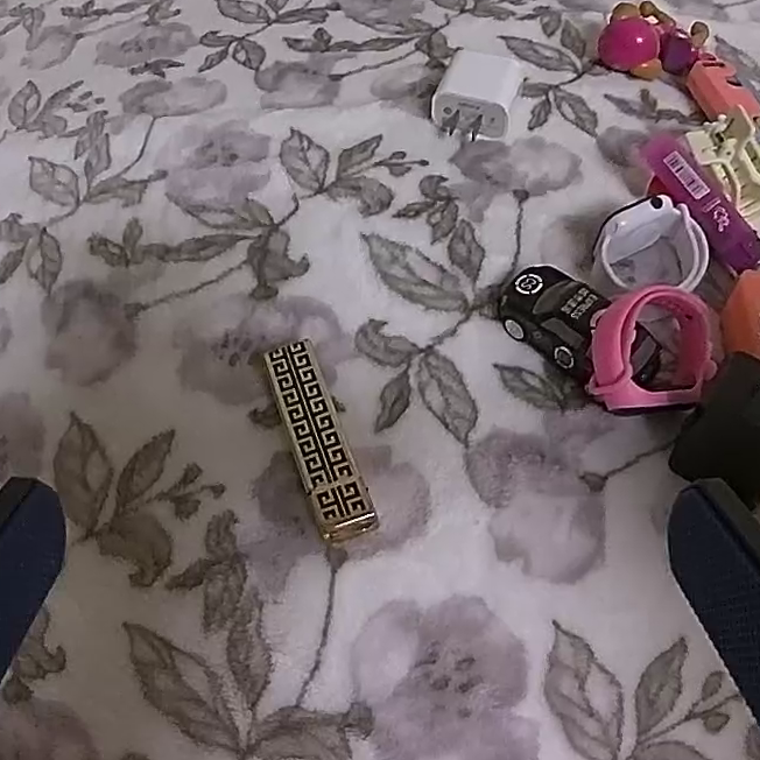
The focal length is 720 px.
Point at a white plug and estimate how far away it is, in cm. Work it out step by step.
Pixel: (476, 91)
Edges: (436, 87), (516, 102)
Apparent size = sqrt((516 - 436)**2 + (102 - 87)**2) = 81 px
Real size ~ 4.3 cm
Distance from the camera = focal length * real size / apparent size = 720 * 4.3 / 81 = 38.2 cm
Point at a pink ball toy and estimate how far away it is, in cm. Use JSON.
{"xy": [633, 43], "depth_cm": 39.3}
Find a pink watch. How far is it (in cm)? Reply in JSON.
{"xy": [651, 344], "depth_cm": 27.1}
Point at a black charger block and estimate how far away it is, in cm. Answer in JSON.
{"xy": [746, 431], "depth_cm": 21.7}
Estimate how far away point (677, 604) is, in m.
0.221
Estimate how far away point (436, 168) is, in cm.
36.9
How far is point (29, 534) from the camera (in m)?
0.096
